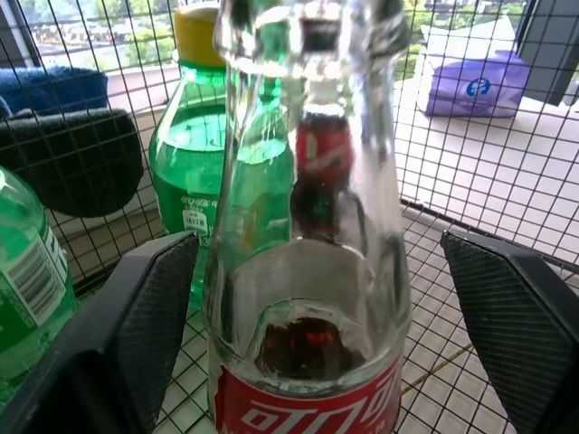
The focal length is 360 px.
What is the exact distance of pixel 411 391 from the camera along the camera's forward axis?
0.18 metres

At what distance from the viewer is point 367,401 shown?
0.07 meters

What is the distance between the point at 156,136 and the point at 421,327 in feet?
0.57

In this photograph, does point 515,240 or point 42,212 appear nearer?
point 42,212

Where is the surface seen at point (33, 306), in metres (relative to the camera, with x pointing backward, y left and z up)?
(-0.111, 0.080, -0.028)

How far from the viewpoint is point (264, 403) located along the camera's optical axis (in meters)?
0.07

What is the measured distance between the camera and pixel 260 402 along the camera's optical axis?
75 millimetres

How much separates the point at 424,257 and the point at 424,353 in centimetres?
8.0

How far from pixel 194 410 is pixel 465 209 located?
0.832 feet

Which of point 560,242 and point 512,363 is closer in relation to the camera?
point 512,363

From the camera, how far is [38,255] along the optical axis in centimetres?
11.3

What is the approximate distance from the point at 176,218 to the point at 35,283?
5.6cm

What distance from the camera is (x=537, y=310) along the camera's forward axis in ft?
0.21

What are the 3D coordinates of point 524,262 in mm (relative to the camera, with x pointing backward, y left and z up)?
(-73, -48, -9)

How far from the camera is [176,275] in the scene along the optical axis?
82 mm

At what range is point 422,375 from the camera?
183mm

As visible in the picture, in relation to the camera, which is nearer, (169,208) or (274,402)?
(274,402)
